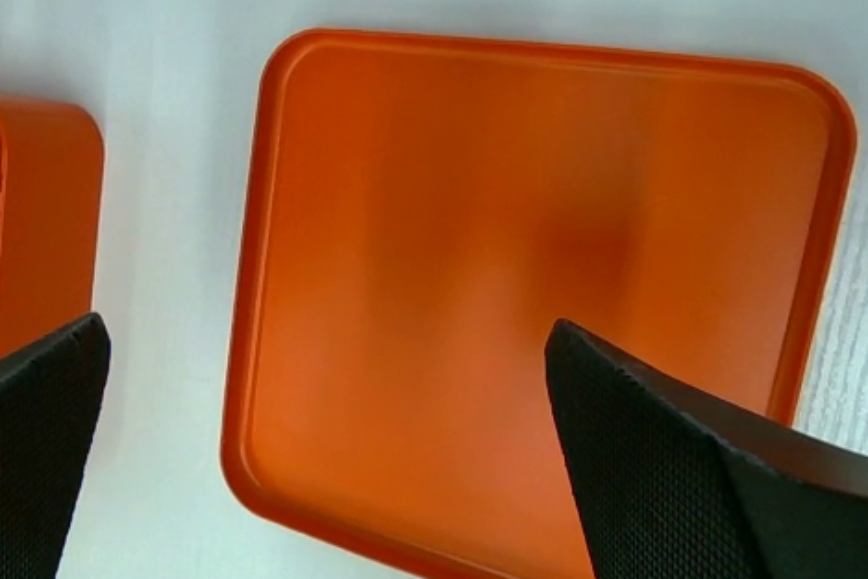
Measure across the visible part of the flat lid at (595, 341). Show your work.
Real size ≈ 19.2 cm
Endpoints: (236, 302), (805, 365)
Apparent size = √((805 - 236)² + (365 - 302)²) = 572 px
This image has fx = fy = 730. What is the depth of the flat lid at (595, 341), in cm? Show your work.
Distance = focal length · real size / apparent size = 730 · 19.2 / 572 = 24.5 cm
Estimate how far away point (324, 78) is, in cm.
26.3
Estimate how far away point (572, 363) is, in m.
0.136
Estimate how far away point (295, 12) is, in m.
0.266
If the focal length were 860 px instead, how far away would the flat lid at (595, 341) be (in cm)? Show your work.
Distance = focal length · real size / apparent size = 860 · 19.2 / 572 = 28.9 cm
